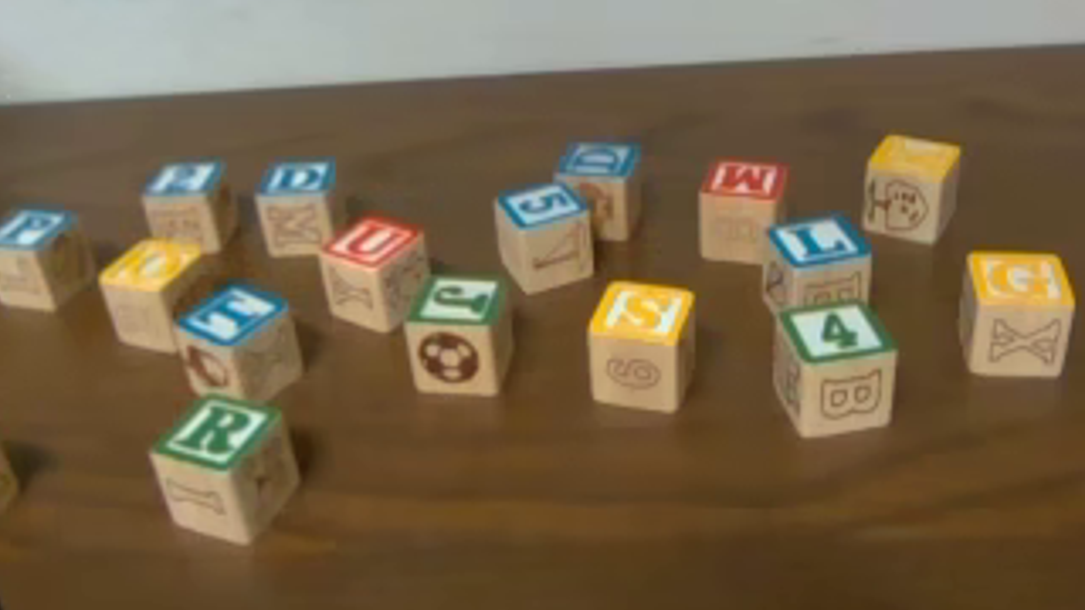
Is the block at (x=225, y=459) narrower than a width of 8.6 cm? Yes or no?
yes
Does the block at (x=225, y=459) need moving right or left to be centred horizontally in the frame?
right
